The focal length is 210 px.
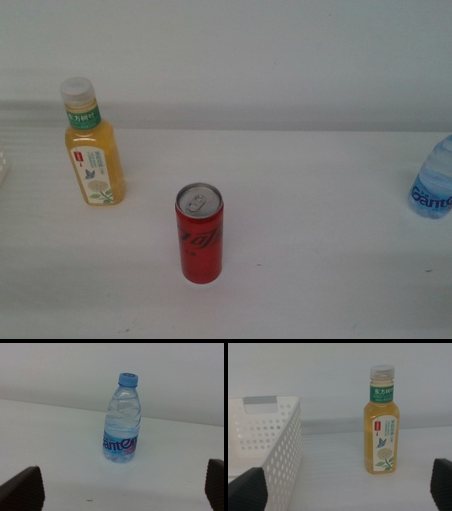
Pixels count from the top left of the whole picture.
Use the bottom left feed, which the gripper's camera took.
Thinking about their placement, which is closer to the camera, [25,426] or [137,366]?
[25,426]

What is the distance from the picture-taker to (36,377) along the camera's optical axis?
2.020 ft

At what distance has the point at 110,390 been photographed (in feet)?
2.08

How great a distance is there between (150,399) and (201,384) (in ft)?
0.49

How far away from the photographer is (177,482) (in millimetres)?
386

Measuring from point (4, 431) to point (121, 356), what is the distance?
352 mm

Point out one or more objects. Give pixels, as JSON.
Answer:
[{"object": "water bottle", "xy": [123, 422]}]

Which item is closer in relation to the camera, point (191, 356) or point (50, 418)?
point (50, 418)

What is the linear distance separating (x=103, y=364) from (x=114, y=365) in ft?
0.10

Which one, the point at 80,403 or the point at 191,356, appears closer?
the point at 191,356

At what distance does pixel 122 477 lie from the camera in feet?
1.24

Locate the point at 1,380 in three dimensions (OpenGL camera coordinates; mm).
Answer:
(-322, 135, -621)

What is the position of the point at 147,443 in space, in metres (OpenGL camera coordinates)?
(0.082, -0.039, -0.487)

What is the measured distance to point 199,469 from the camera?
43.0 cm

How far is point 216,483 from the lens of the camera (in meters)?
0.11

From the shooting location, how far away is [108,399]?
64.7 cm

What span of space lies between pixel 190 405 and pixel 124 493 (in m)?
0.42

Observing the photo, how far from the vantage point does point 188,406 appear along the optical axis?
25.69 inches
